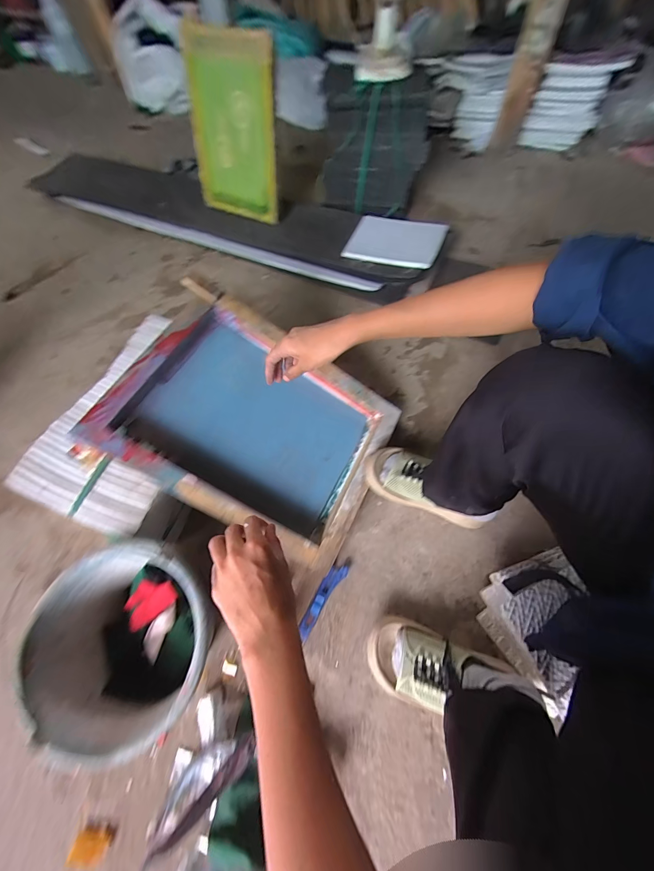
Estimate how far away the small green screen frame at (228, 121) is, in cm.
91.6
